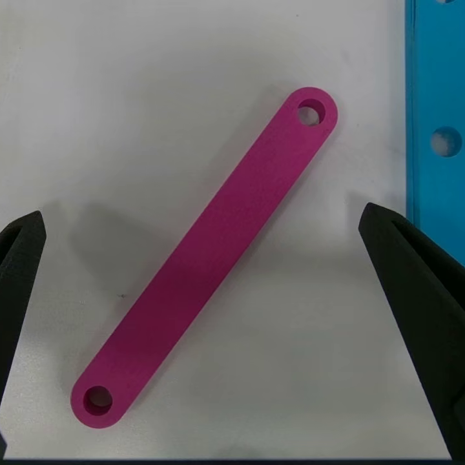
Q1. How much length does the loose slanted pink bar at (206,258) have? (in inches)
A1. 5.0 in

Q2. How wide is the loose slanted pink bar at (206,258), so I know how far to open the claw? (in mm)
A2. 18 mm

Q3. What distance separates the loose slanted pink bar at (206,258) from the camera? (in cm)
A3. 12.9 cm

